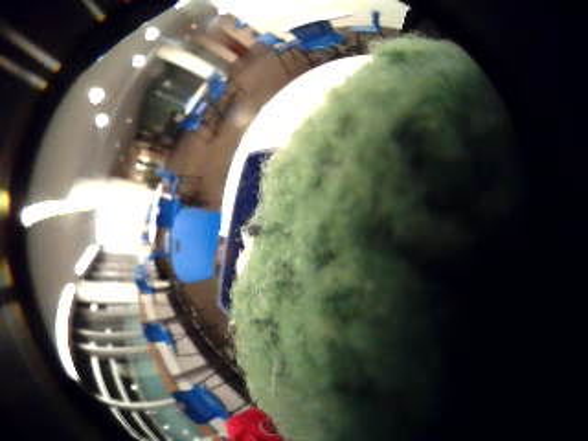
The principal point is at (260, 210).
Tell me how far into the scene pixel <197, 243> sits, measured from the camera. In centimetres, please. 72.8 centimetres
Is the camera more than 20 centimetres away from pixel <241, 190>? yep
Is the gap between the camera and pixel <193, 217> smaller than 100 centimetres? yep
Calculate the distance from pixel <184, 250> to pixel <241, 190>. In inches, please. 23.4 inches
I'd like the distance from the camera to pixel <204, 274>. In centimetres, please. 68.7 centimetres
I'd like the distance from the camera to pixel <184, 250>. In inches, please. 28.4 inches
